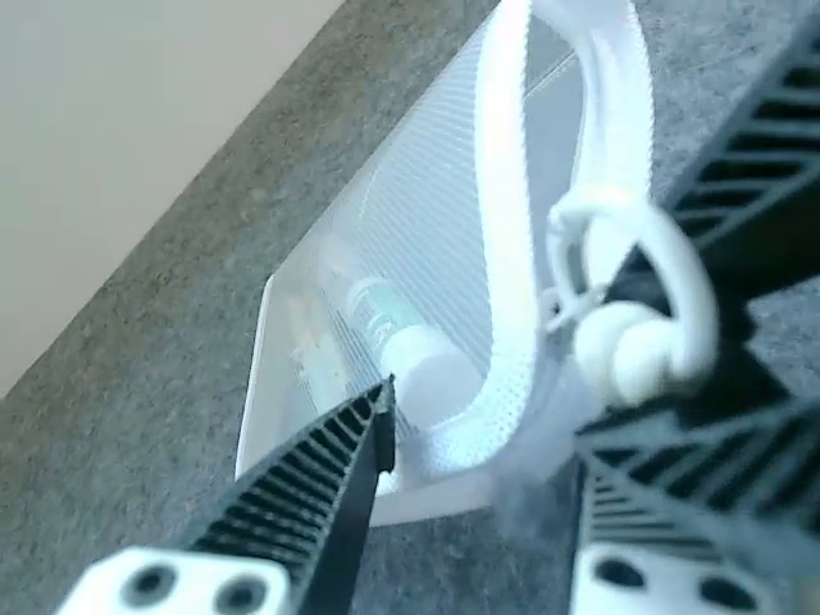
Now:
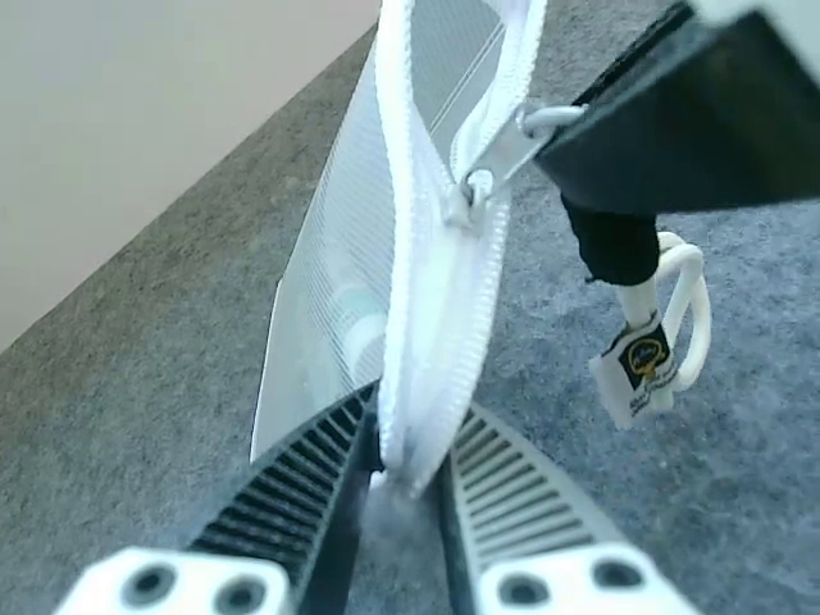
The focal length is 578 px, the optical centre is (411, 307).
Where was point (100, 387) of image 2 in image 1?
[96, 425]
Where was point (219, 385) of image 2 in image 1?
[209, 407]
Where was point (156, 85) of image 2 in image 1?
[113, 116]
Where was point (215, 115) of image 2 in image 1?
[177, 138]
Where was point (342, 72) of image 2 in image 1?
[299, 77]
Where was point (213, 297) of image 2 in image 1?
[195, 320]
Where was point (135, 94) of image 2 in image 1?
[92, 128]
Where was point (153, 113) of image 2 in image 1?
[113, 144]
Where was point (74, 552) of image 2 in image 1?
hidden
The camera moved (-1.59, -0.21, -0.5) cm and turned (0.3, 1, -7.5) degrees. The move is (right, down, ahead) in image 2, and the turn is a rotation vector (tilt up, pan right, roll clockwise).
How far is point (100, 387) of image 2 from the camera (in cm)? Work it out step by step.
Match in image 1: (96, 425)
Lens distortion: small
With the camera's turn undone = (96, 425) rotated by (-0.3, -1, 7.5) degrees = (69, 386)
Shift in x = 69 - 100 = -31 px
Pixels from centre = 69 - 411 = -342 px
Depth = (focal length × move right - pixels from centre × move ahead) / shift = (578 × (-1.59) - (-342) × (-0.5)) / (-31) = (-919.02 - 171) / (-31) = -1090.02 / (-31) = 35.2 cm
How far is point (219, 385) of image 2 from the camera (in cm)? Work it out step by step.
Match in image 1: (209, 407)
Lens distortion: small
With the camera's turn undone = (209, 407) rotated by (-0.3, -1, 7.5) degrees = (186, 383)
Shift in x = 186 - 219 = -33 px
Pixels from centre = 186 - 411 = -225 px
Depth = (focal length × move right - pixels from centre × move ahead) / shift = (578 × (-1.59) - (-225) × (-0.5)) / (-33) = (-919.02 - 112.5) / (-33) = -1031.52 / (-33) = 31.3 cm
